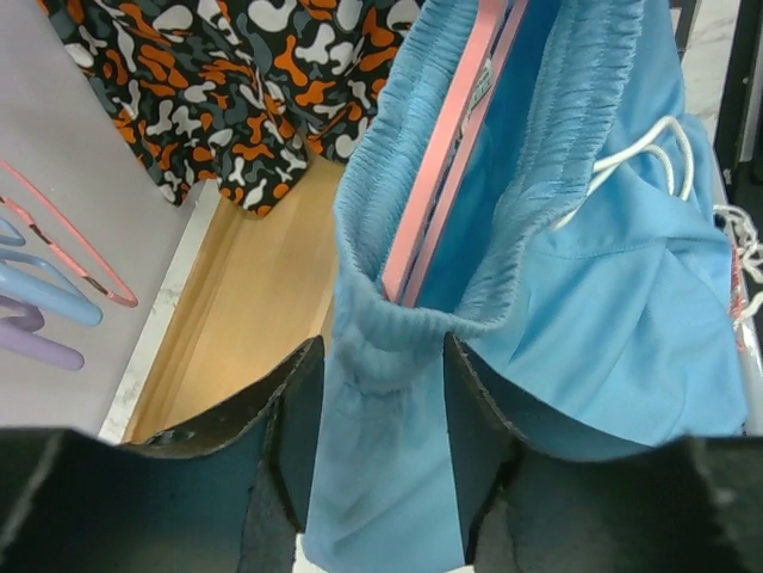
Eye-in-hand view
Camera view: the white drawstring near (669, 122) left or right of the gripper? Right.
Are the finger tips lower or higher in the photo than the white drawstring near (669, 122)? Lower.
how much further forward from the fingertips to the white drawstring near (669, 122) 22.3 centimeters.
